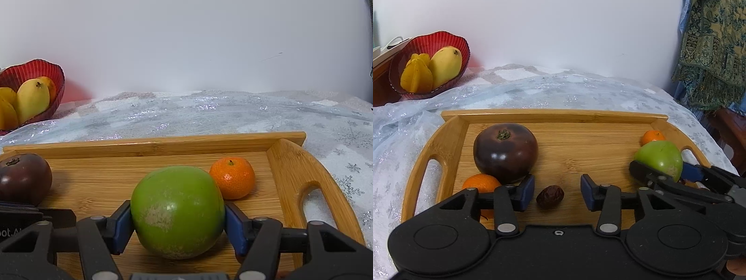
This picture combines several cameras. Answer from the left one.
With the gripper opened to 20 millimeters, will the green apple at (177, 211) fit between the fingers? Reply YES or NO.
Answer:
NO.
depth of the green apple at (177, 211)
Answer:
About 0.112 meters.
